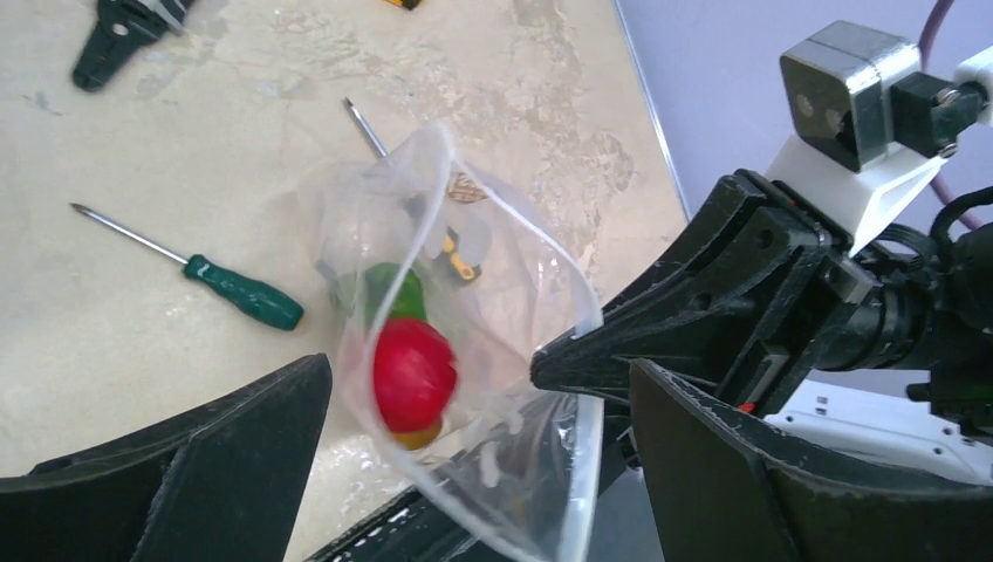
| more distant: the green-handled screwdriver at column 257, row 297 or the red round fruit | The green-handled screwdriver |
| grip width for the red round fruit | 52 millimetres |
